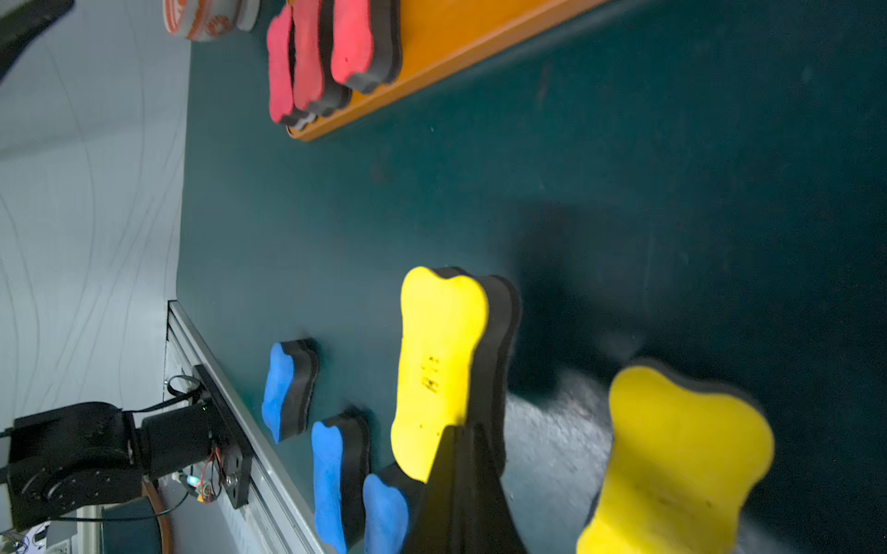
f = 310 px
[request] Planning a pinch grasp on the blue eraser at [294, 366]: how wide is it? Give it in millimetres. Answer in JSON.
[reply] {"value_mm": 37}
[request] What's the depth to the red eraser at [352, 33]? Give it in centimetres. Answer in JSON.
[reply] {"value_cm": 16.3}
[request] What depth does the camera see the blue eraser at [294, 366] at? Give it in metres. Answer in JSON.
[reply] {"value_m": 0.227}
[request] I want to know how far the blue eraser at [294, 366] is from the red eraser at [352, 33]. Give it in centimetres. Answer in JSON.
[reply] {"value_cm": 20.2}
